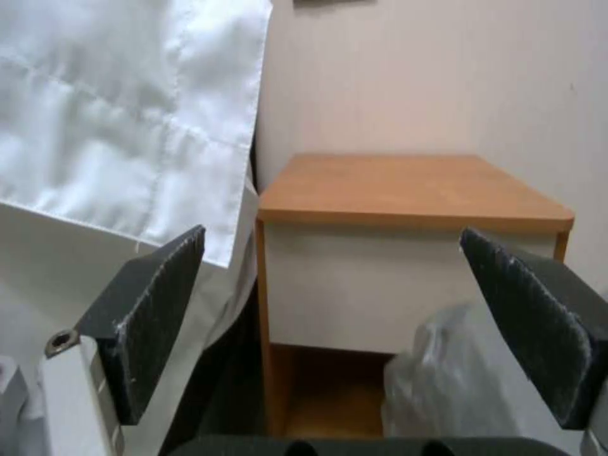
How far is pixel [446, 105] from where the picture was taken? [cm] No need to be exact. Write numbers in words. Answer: sixty-four centimetres
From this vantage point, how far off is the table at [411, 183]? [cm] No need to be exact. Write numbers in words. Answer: forty-seven centimetres
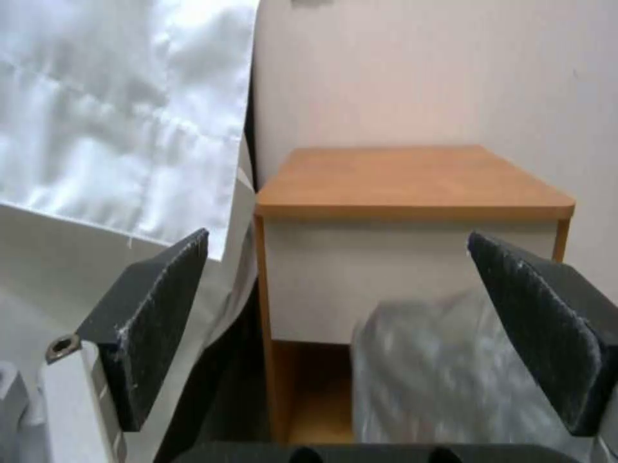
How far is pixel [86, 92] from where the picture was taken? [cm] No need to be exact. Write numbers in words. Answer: fourteen centimetres
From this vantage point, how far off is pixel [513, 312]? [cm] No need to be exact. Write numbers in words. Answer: ten centimetres
